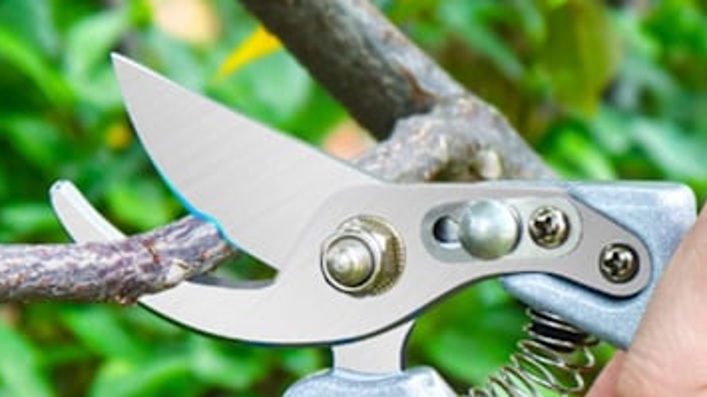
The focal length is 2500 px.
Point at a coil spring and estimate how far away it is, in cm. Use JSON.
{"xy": [526, 390], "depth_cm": 45.7}
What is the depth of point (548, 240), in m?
0.442
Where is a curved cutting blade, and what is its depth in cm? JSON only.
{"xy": [232, 164], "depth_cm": 43.1}
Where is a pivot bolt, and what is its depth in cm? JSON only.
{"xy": [363, 256], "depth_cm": 43.9}
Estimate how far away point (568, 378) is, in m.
0.471
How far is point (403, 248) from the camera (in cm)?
44.4
